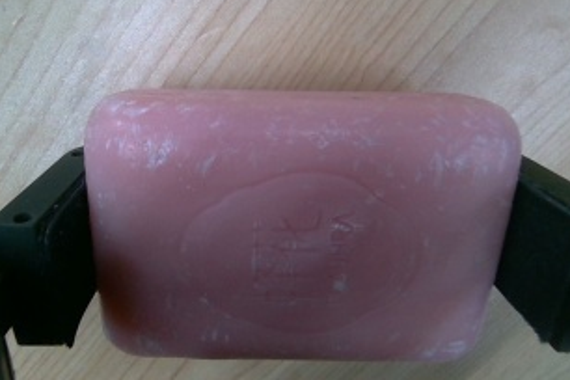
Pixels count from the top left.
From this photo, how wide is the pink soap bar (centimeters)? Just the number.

5.1

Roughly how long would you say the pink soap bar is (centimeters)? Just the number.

7.7

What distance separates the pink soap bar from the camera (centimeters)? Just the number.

7.0

